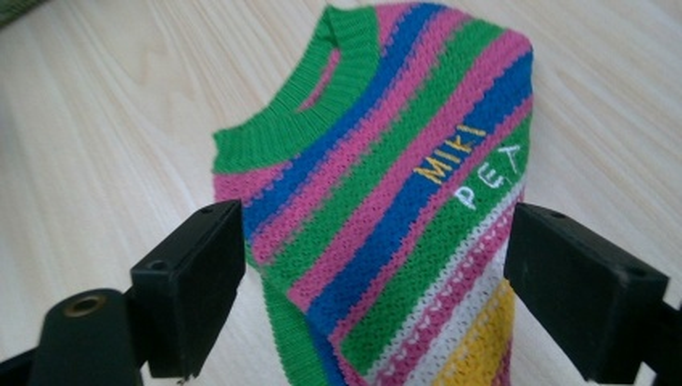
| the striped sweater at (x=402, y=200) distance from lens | 6in. |
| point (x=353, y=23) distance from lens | 7in. |
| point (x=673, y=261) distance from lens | 6in. |
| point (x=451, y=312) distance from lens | 5in. |
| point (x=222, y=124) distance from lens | 8in. |
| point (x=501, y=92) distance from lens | 6in. |
